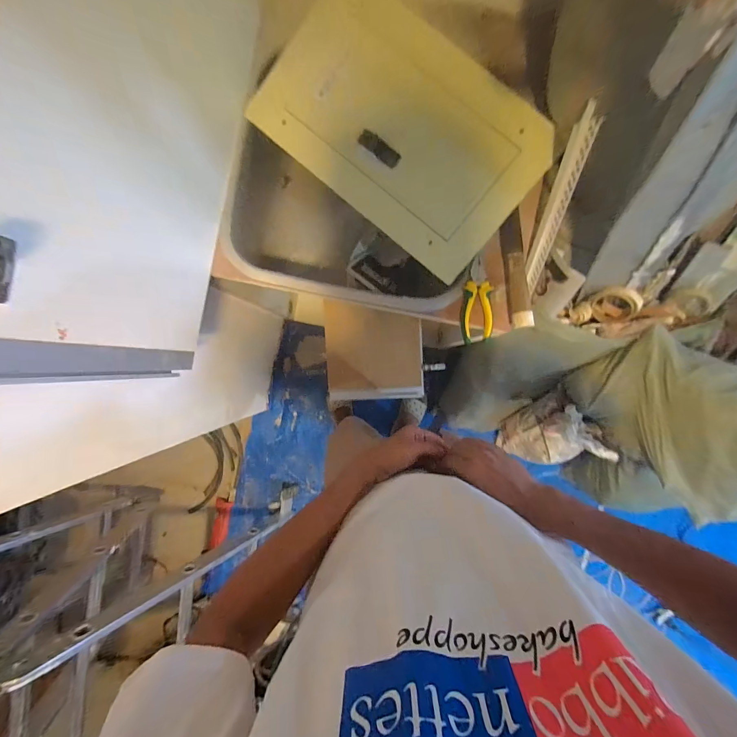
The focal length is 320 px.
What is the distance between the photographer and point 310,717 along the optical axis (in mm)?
204

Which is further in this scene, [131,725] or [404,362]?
[404,362]

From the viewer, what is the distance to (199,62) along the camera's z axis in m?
0.492

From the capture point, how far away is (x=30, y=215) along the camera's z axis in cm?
33.1

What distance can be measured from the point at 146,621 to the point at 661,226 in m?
2.262

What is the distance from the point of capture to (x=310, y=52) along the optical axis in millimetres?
576

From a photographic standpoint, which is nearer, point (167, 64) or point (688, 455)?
point (167, 64)

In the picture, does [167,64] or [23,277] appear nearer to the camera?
[23,277]

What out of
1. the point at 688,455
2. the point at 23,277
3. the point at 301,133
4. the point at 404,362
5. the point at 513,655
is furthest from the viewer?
the point at 404,362

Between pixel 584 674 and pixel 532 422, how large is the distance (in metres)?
0.937

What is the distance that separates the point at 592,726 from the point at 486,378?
0.917 m

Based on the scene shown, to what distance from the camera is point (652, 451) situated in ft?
2.592

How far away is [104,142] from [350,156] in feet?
1.198

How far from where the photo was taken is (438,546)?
12.86 inches

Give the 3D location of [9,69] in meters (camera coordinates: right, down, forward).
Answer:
(-0.332, -0.277, 0.299)

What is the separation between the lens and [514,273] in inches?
21.87

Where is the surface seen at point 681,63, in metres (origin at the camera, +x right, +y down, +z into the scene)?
(0.271, -0.264, 0.281)

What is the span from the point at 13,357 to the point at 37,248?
4.62 inches

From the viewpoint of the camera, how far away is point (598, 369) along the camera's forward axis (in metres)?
0.820

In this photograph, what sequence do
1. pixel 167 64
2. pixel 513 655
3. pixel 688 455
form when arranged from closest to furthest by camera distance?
pixel 513 655, pixel 167 64, pixel 688 455

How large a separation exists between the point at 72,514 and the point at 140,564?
26.23 inches

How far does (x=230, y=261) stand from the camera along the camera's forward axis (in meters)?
0.602

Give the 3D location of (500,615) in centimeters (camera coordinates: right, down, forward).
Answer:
(10.1, 19.0, 24.8)
